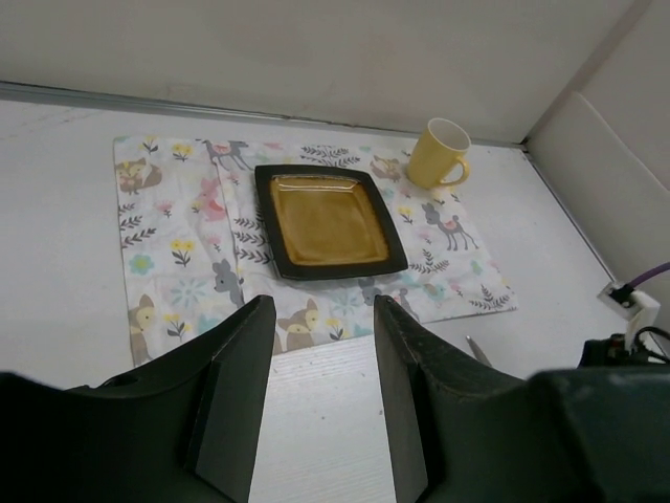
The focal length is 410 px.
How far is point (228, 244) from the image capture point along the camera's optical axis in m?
0.525

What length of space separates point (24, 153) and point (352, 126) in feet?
1.703

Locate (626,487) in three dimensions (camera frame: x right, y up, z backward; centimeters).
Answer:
(2.0, -1.6, -2.9)

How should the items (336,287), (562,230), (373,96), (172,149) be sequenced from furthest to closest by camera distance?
(562,230) > (373,96) > (172,149) > (336,287)

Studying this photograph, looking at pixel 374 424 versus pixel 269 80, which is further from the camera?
pixel 269 80

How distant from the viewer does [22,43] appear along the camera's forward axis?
1.730 feet

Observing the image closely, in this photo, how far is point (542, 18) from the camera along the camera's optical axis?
719 mm

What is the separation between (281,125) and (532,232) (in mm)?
505

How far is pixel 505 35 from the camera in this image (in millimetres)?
726

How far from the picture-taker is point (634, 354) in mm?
404

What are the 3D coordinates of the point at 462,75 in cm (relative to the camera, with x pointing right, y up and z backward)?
(23.8, 34.7, -77.8)

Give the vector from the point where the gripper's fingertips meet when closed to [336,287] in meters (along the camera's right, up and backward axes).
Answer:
(0.004, -0.024, -0.395)

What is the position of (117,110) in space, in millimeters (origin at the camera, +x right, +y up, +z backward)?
(-324, 216, -597)

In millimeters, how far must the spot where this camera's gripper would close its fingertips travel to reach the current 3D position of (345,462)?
341

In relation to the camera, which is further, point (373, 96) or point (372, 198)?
point (373, 96)

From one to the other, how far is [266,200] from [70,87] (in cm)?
33.6

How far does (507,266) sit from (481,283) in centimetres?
8.2

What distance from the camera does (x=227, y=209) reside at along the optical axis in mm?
556

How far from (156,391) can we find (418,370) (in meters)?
0.047

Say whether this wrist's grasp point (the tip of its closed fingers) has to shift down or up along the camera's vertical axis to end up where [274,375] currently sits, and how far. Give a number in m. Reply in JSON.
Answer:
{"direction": "down", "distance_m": 0.115}

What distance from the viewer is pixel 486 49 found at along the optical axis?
74.2 cm

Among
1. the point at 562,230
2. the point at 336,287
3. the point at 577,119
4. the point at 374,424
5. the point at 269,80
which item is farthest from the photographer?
the point at 577,119

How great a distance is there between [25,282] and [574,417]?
516 mm

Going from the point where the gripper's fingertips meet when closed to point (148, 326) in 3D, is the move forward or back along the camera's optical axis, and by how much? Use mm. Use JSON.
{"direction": "forward", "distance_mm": 286}

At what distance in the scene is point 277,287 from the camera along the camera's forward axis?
20.23 inches

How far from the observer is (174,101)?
65.0 centimetres
